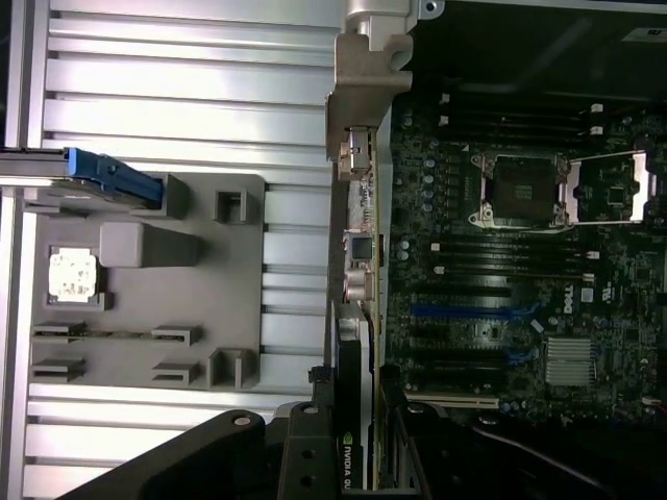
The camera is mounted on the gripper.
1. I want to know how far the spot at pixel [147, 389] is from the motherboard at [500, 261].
about 14.3 inches
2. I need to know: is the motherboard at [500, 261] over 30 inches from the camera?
no
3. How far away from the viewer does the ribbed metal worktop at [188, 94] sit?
about 15.8 inches
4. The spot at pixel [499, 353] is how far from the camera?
about 15.1 inches
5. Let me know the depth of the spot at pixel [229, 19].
about 15.9 inches
